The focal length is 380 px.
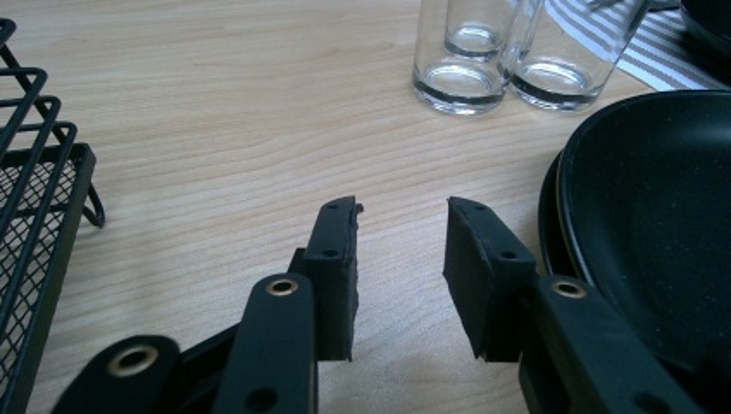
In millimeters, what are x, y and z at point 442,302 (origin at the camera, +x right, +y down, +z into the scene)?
(27, 34, 134)

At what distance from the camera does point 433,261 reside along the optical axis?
0.146 meters

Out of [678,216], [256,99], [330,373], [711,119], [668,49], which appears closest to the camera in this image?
[330,373]

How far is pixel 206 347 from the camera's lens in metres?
0.064

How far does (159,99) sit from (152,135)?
0.116 feet

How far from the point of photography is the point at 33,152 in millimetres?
100

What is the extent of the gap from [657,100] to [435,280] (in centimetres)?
13.2

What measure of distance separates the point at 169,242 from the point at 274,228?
4.0 centimetres

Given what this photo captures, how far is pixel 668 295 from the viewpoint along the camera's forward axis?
0.119m

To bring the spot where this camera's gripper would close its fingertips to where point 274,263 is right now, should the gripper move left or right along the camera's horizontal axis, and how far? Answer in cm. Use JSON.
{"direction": "left", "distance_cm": 4.4}

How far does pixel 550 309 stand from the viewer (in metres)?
0.063

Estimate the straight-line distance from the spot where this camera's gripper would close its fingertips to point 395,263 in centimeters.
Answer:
3.4

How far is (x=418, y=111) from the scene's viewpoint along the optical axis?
0.719 ft

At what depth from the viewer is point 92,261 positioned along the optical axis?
5.42 inches

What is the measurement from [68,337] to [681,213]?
223 millimetres

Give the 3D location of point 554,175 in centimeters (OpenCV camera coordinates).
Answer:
(7.0, -1.3, 14.0)

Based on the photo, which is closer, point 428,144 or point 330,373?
point 330,373

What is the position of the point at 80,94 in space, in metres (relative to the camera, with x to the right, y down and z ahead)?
(-0.165, -0.066, 0.214)

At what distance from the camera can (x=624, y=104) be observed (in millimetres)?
161

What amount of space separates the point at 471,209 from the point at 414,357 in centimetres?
5.5

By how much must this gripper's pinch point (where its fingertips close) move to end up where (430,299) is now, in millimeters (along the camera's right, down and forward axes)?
(13, 25, 21)

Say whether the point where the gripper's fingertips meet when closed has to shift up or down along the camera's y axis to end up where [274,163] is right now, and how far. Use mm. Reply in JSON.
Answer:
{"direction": "up", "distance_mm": 29}

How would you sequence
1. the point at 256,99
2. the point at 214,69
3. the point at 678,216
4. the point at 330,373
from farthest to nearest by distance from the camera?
the point at 214,69 > the point at 256,99 > the point at 678,216 > the point at 330,373

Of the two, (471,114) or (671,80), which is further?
(671,80)

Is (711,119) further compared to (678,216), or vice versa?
(711,119)

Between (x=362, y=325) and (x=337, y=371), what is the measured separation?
0.058ft

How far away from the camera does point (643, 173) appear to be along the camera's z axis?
6.21 inches
